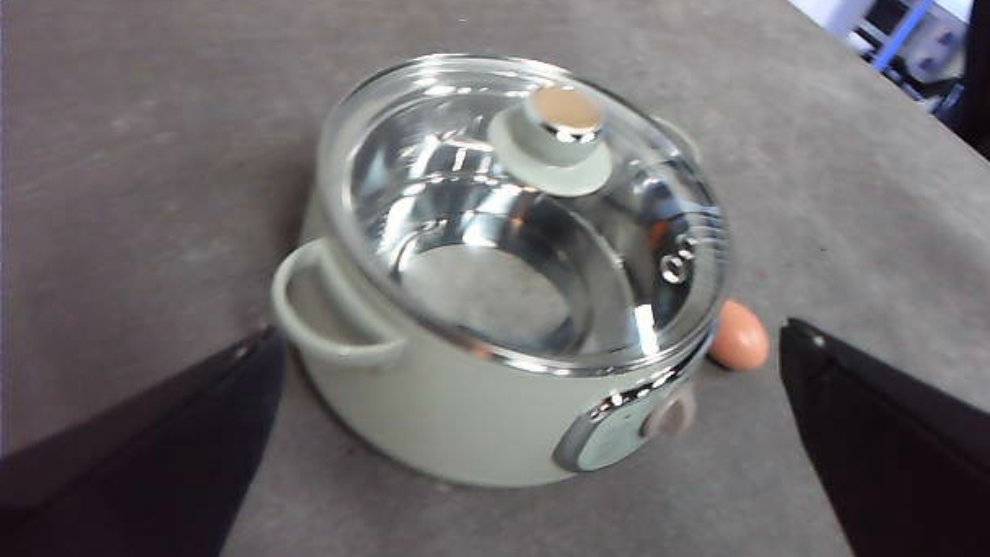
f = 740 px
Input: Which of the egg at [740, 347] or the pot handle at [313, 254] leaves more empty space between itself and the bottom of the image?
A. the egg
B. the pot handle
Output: B
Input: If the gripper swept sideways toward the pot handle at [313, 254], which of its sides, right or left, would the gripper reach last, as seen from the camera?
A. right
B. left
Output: B
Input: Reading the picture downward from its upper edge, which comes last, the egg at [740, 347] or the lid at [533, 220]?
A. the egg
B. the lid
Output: A
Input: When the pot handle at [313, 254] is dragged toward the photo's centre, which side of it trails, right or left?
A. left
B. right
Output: A
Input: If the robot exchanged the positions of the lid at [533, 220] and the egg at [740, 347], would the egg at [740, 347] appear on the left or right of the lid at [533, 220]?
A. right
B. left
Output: B
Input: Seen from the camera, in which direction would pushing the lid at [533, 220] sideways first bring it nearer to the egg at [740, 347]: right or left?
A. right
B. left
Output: A
